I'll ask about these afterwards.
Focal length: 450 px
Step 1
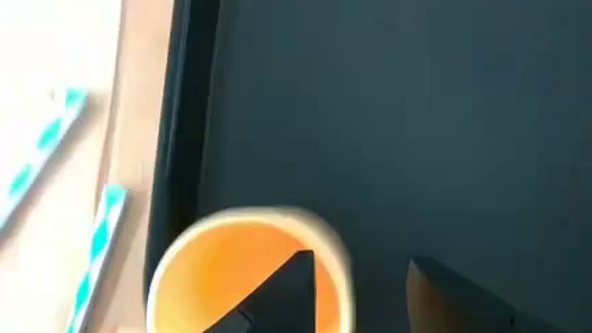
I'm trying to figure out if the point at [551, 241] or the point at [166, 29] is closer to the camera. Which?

the point at [551, 241]

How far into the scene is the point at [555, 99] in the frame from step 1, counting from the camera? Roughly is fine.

260mm

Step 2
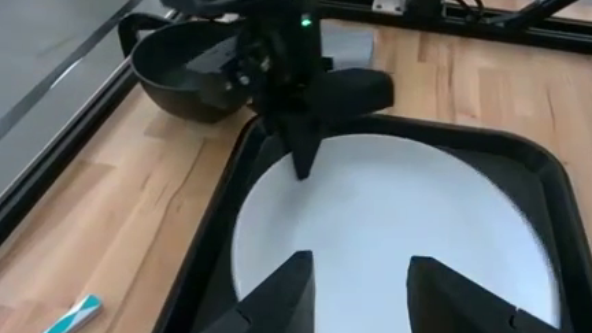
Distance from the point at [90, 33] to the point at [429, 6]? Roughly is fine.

2215mm

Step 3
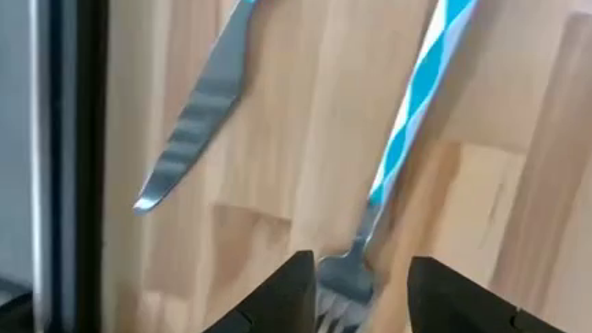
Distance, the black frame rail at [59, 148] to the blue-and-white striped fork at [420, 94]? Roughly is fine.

164mm

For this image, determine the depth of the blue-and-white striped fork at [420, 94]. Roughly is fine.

165mm

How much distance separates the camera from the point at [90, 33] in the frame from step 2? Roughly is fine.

2430mm

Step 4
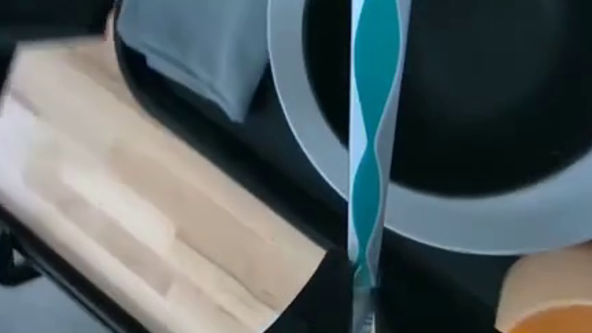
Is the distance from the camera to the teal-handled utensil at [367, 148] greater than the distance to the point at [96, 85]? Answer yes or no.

no

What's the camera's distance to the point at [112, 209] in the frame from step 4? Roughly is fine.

449mm

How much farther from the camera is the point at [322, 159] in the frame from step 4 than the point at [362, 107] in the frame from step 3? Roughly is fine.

123mm

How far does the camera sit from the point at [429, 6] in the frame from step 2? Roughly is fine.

675mm

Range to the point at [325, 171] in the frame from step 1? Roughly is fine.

273mm

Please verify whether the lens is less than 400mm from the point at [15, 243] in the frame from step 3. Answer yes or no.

yes

